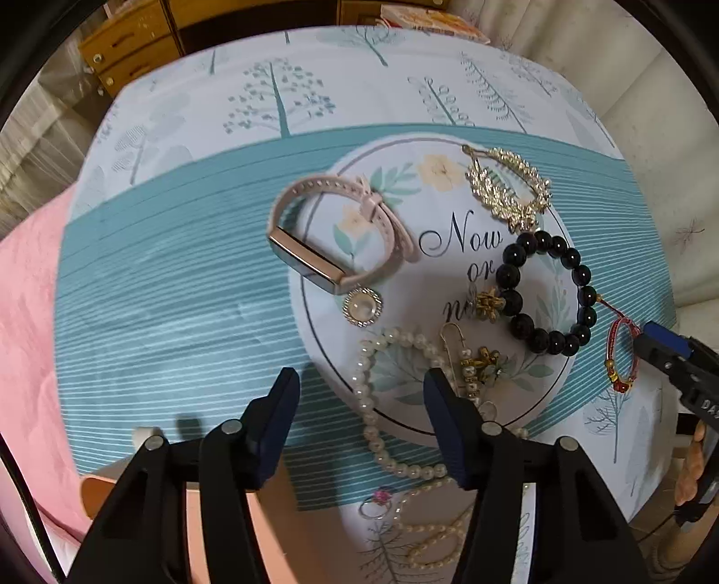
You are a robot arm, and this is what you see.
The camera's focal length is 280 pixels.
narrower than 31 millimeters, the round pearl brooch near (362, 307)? yep
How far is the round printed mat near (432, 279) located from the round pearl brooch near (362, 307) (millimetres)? 42 millimeters
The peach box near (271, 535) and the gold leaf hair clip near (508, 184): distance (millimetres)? 246 millimeters
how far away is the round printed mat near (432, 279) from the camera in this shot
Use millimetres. 149 millimeters
